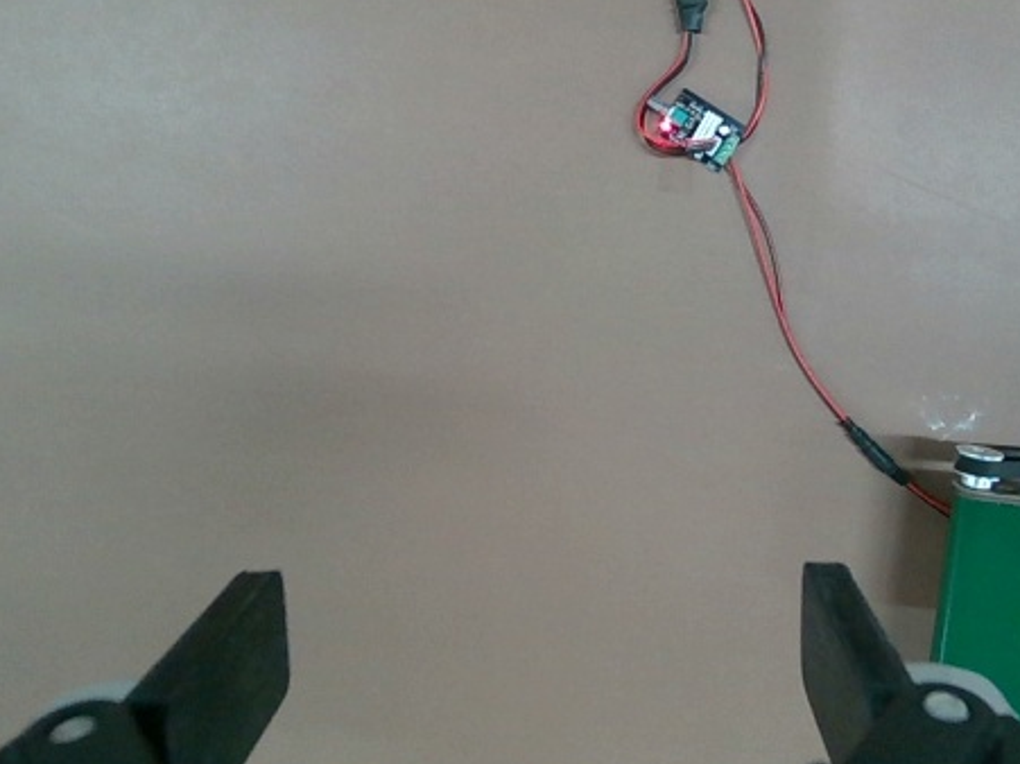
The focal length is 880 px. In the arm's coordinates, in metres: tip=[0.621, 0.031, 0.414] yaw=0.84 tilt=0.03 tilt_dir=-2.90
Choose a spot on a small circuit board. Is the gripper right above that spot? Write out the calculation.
Small circuit board: at (695, 123)
Going straight down, the gripper lands at: (605, 304)
Error right in the picture ~ 0.060 m
Error up in the picture ~ 0.119 m
Picture right, in the arm's axes = (cos(yaw), sin(yaw)) = (cos(0.84), sin(0.84)) = (0.667, 0.745)
Picture up, in the arm's axes = (-sin(yaw), cos(yaw)) = (-0.745, 0.667)
Move = error right * picture right + error up * picture up = 0.060 * (0.667, 0.745) + 0.119 * (-0.745, 0.667) = (-0.049, 0.124) m
Goal = tip + move = (0.621, 0.031) + (-0.049, 0.124) = (0.572, 0.155) m
Length of the move = sqrt((-0.049)**2 + 0.124**2) = 0.133 m
Lined up (within 0.02 m)? 0.133 >= 0.02, so no
